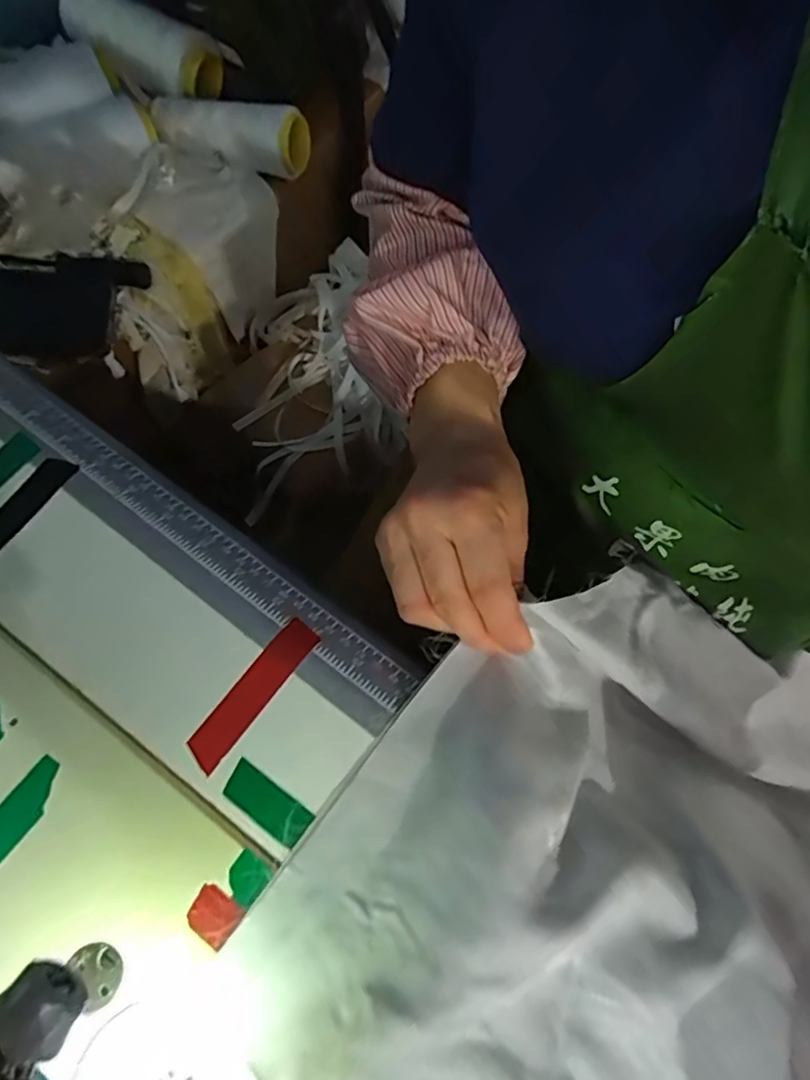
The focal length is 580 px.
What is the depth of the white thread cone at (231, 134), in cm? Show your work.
Opposite edges: (159, 133), (311, 143)
Actual size: about 15.5 cm
Apparent size = sqrt((311 - 159)^2 + (143 - 133)^2) = 152 px
Distance from the camera = focal length * actual size / apparent size = 580 * 15.5 / 152 = 59.1 cm
